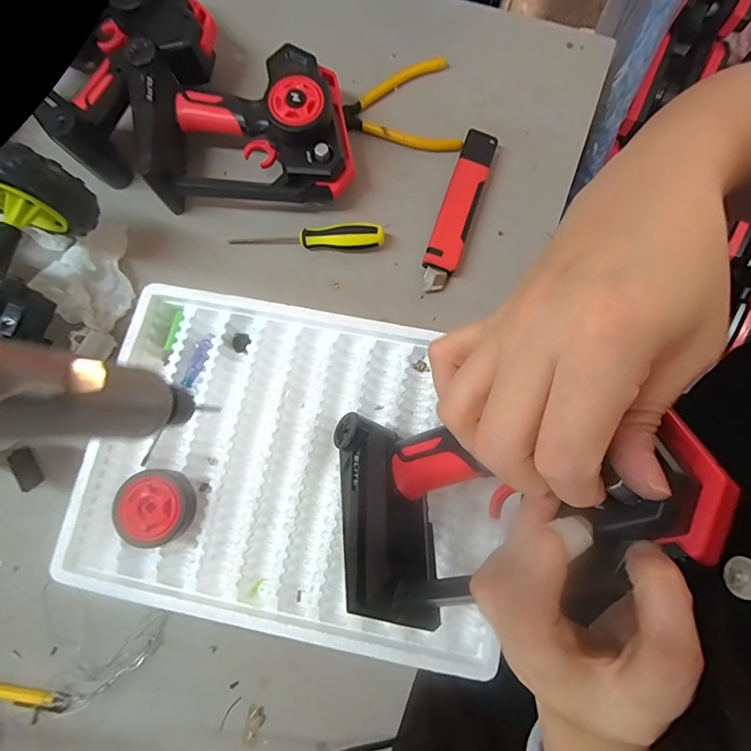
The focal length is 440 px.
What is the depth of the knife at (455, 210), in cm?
42.6
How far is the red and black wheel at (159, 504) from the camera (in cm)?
34.4
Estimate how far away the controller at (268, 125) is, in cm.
41.8
